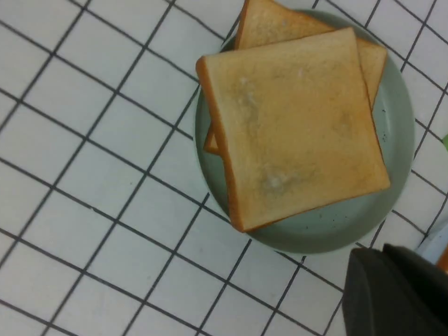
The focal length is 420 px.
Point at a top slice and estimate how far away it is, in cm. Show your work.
Position in the image: (286, 88)
Opposite edges: (274, 44), (311, 208)
Size in the image = √((311 - 274)² + (208 - 44)²) = 168 px
Real size ≈ 11.2 cm
Depth = focal length · real size / size in the image = 420 · 11.2 / 168 = 28.0 cm
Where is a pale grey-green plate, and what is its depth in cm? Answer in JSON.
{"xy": [321, 230], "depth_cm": 34.2}
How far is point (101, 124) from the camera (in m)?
0.293
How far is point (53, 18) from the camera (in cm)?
28.6
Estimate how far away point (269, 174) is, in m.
0.275
